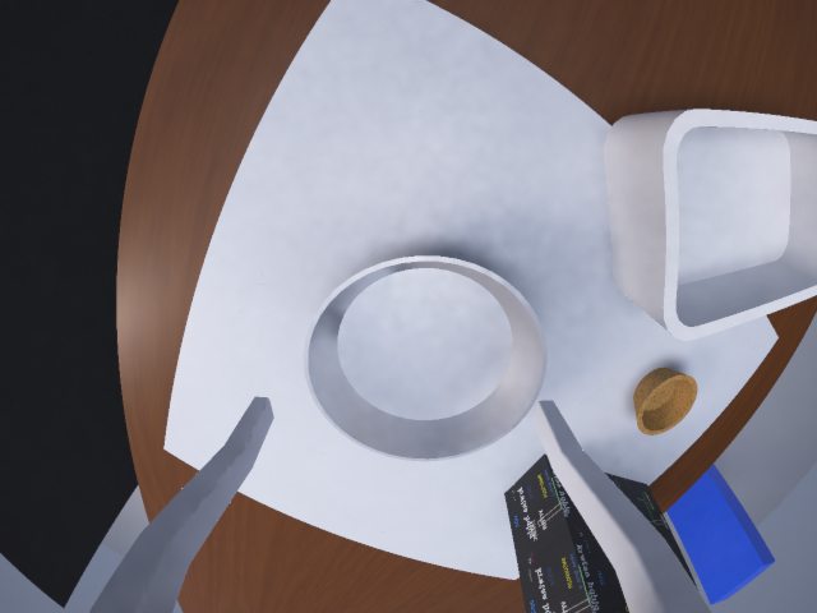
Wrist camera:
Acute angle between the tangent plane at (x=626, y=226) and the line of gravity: 0°
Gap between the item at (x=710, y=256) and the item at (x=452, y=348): 2 inches
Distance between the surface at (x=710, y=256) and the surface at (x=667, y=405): 4 inches
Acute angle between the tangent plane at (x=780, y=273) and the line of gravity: 0°
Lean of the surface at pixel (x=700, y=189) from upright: 90°
